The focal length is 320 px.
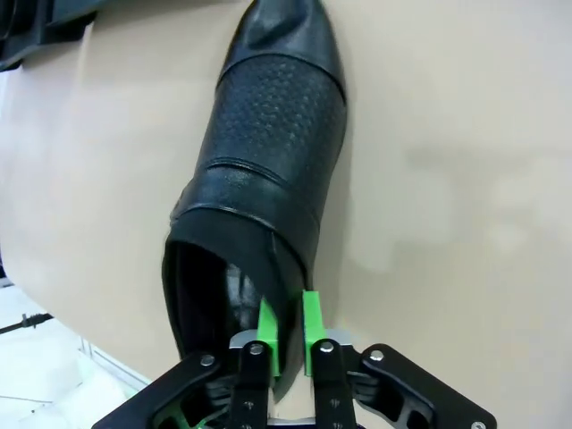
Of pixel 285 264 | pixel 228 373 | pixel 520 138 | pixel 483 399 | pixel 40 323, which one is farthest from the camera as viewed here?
pixel 40 323

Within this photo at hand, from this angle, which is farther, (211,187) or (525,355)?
(525,355)

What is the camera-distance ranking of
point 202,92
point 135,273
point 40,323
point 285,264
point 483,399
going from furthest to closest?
point 40,323, point 135,273, point 202,92, point 483,399, point 285,264

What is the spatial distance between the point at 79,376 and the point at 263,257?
0.732 meters

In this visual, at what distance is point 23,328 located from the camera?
0.628 metres

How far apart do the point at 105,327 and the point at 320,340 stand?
318 mm

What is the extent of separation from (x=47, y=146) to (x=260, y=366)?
419 millimetres

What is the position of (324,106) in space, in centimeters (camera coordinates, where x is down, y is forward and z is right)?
(-6.2, 16.6, 2.2)

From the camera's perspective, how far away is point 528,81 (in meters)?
0.146

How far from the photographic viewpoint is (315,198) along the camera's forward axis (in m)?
0.160

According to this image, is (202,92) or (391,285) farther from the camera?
(202,92)

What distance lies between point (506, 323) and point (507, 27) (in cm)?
19.3

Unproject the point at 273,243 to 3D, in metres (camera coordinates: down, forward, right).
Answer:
(0.009, 0.129, -0.004)

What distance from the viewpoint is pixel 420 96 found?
0.176 metres

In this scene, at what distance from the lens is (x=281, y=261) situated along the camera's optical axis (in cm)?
12.8

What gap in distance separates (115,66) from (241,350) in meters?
0.309

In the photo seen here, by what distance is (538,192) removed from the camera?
0.153 metres

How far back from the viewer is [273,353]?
10.2cm

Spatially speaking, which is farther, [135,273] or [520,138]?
[135,273]

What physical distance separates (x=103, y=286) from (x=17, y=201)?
27.0 centimetres

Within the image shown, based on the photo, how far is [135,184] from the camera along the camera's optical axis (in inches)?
10.80

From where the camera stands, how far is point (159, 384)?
0.282 ft

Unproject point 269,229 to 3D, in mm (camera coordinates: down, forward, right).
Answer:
(3, 130, -6)
